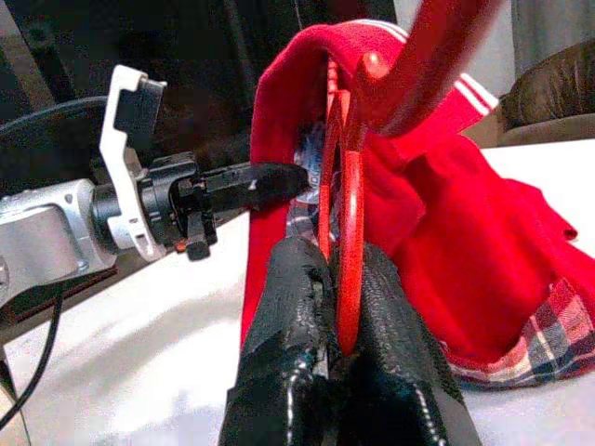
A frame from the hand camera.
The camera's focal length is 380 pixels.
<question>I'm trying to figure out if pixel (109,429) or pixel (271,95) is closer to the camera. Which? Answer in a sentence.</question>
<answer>The closer one is pixel (271,95).</answer>
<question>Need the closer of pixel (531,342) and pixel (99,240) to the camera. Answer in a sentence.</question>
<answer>The nearer one is pixel (531,342).</answer>
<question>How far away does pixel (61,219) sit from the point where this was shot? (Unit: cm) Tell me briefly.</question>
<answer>Close to 23 cm.</answer>
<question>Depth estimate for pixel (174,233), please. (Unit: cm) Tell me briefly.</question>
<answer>23 cm, roughly.</answer>
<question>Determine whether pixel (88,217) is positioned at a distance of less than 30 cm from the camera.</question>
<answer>yes</answer>
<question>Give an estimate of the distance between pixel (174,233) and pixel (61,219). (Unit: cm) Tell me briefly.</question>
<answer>Roughly 7 cm.</answer>
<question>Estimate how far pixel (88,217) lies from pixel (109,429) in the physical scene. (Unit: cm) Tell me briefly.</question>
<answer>Just about 18 cm.</answer>
